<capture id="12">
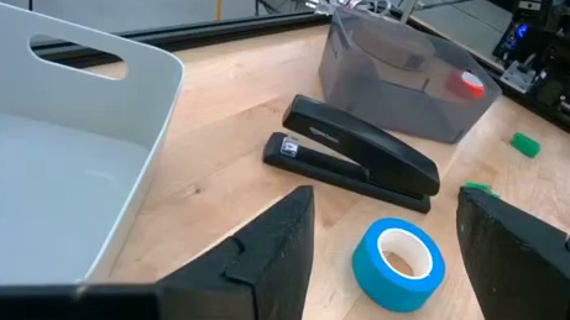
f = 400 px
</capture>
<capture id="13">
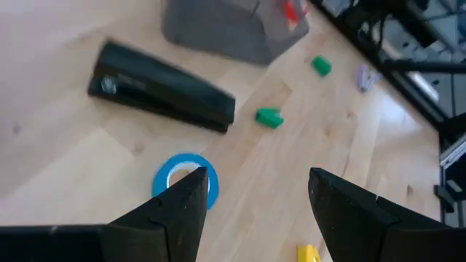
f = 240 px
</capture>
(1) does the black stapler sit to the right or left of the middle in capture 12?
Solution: right
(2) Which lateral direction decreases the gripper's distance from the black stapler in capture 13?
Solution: left
